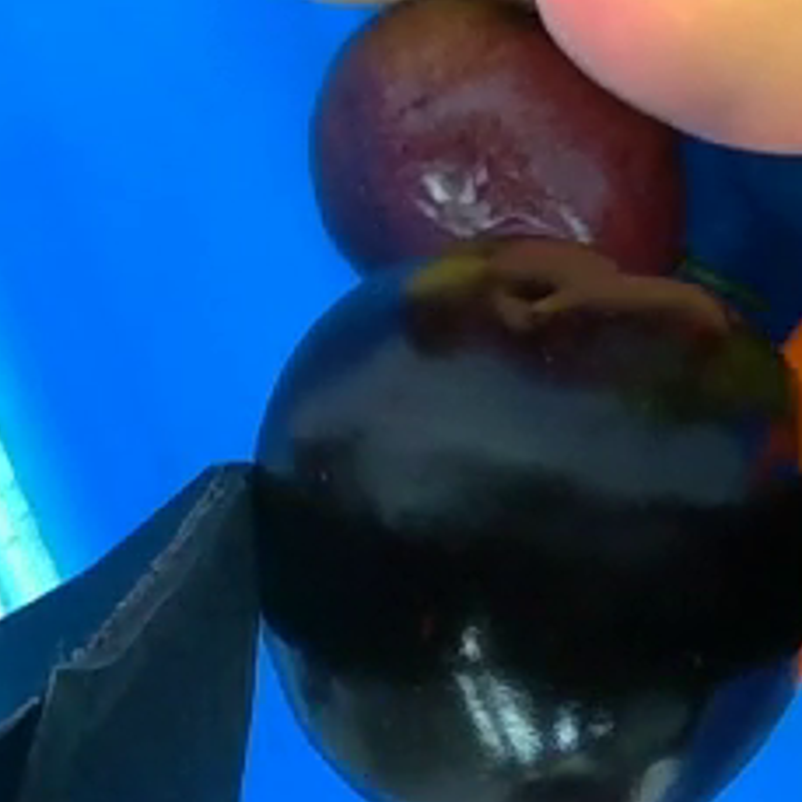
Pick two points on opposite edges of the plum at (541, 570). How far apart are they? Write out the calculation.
Physical size ≈ 5.6 cm
Edge pixels: (255, 482), (797, 650)
Size in pixels = √((797 - 255)² + (650 - 482)²) = 567 px
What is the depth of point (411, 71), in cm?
21.5
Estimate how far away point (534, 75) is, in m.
0.214
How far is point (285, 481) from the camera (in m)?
0.134
